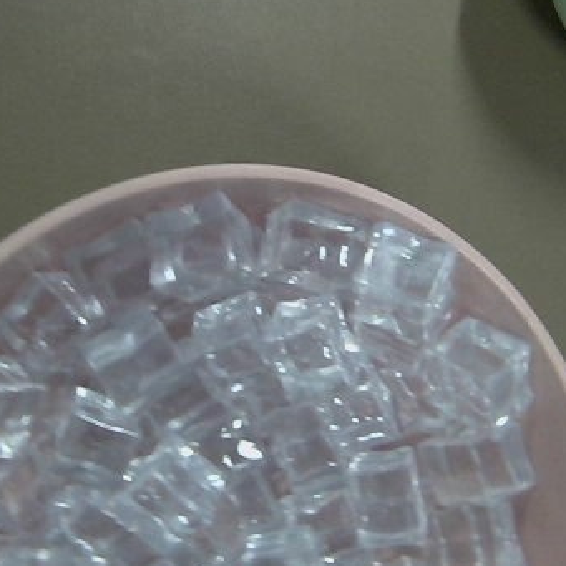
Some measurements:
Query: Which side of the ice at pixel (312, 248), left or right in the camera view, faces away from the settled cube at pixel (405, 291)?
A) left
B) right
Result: A)
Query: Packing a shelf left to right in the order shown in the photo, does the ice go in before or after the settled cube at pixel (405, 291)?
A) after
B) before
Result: B)
